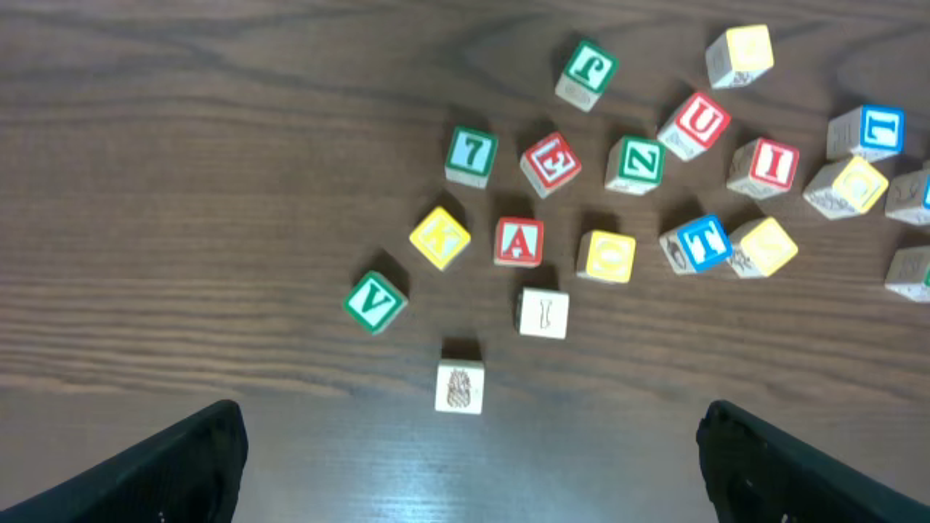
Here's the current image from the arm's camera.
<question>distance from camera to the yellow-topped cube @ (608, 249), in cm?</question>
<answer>The yellow-topped cube @ (608, 249) is at a depth of 31.3 cm.</answer>
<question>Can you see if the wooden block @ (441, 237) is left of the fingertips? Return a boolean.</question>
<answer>True</answer>
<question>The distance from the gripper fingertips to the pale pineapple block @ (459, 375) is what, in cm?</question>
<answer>The straight-line distance between the gripper tips and the pale pineapple block @ (459, 375) is 21.4 cm.</answer>
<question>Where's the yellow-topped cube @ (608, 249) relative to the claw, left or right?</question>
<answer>With respect to the fingers, the yellow-topped cube @ (608, 249) is located on the right.</answer>
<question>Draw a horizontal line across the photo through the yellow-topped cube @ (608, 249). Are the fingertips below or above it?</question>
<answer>In the photo, the fingertips are below the yellow-topped cube @ (608, 249).</answer>
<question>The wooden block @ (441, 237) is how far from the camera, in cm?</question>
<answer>By my estimate, the wooden block @ (441, 237) is 31.1 cm from the camera.</answer>
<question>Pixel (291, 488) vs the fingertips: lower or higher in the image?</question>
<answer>In the image, pixel (291, 488) appears lower than the fingertips.</answer>
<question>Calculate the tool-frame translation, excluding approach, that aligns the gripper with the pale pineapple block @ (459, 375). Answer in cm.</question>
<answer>To center the pale pineapple block @ (459, 375) on the tool axis, the gripper moves 0.5 cm to the left and 12.8 cm down.</answer>
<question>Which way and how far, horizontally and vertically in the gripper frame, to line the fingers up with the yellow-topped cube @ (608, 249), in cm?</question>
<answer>The alignment correction needed for the yellow-topped cube @ (608, 249) in the gripper's own frame is 9.3 cm to the right and 5.8 cm down.</answer>
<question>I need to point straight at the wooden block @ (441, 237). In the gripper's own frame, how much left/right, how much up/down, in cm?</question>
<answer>The in-plane displacement from the gripper axis to the wooden block @ (441, 237) amounts to 1.8 cm to the left and 5.1 cm down.</answer>
